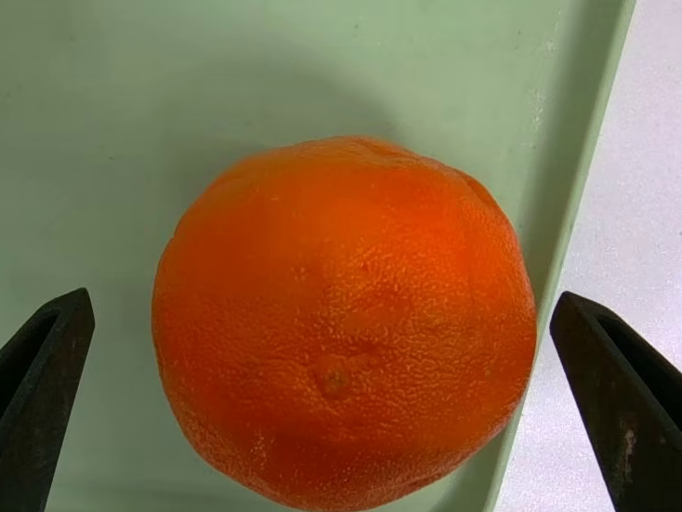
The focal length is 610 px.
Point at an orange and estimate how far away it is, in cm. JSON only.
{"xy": [342, 325], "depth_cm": 9.0}
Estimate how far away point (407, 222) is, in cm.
9.0
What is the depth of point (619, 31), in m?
0.135
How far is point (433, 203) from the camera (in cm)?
9.3
